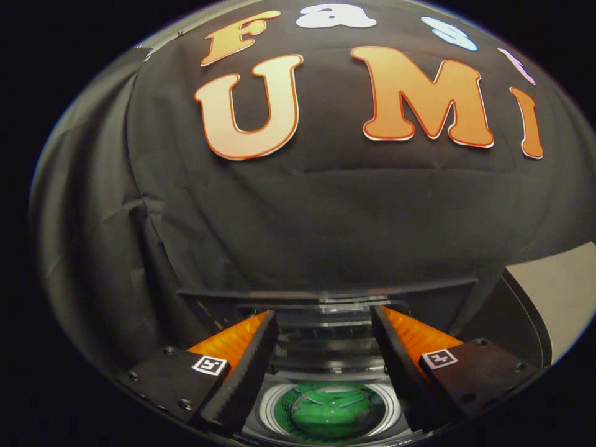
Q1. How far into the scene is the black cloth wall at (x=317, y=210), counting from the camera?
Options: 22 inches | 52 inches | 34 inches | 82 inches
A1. 22 inches

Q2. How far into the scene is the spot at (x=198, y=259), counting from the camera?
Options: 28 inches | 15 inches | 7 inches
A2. 28 inches

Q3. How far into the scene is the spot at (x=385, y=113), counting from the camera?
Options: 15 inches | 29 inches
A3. 15 inches

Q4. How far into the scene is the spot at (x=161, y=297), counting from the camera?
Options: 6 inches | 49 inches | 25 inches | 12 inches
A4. 25 inches

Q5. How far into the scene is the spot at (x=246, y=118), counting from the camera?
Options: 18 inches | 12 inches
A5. 18 inches

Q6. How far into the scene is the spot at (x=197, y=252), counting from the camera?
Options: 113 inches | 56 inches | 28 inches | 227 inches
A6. 28 inches

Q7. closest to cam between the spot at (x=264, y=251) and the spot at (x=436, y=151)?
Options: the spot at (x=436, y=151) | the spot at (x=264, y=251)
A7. the spot at (x=436, y=151)

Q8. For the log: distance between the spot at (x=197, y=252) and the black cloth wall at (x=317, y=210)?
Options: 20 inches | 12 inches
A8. 20 inches

